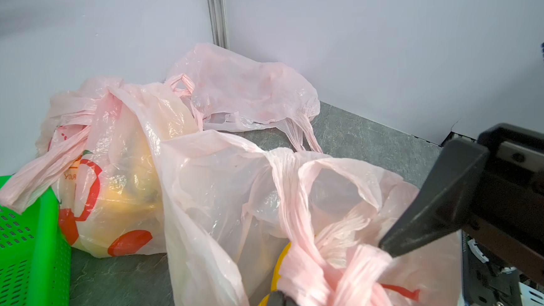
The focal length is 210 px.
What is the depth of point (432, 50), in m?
0.469
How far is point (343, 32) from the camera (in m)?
0.527
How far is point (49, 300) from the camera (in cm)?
18.5
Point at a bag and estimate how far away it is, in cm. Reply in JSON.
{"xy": [241, 94], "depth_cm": 53.7}
